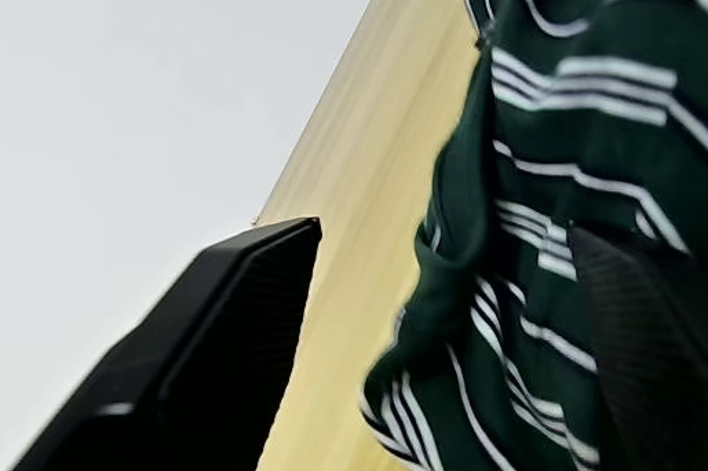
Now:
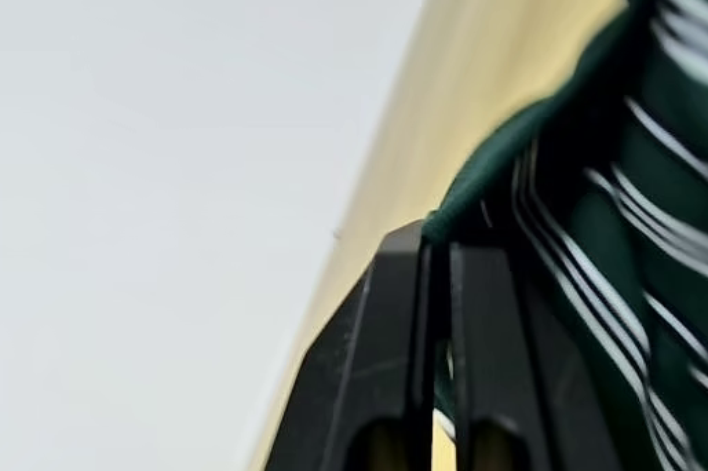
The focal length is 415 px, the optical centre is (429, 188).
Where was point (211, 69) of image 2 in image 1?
[132, 47]
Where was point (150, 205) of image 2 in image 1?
[49, 183]
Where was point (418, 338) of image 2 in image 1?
on the gripper
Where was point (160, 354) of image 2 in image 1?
[47, 341]
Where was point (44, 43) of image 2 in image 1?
out of view
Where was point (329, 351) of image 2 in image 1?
on the gripper
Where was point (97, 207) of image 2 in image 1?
out of view
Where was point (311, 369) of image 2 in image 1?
on the gripper
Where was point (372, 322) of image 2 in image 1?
on the gripper
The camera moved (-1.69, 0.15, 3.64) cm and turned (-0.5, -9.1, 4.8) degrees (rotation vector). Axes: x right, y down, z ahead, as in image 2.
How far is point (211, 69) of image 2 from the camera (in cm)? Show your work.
Match in image 1: (132, 47)
Lens distortion: small
Corrected for the turn = (132, 47) rotated by (0.5, 9.1, -4.8) degrees = (212, 77)
Parallax in y = 77 − 69 = 8 px, too small to triangulate
Depth by eye ≈ 64.0 cm
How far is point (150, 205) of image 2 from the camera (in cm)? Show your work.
Match in image 1: (49, 183)
Lens distortion: small
Corrected for the turn = (49, 183) rotated by (0.5, 9.1, -4.8) degrees = (156, 206)
Parallax in x = 156 − 150 = 6 px, too small to triangulate
Depth by eye ≈ 63.4 cm
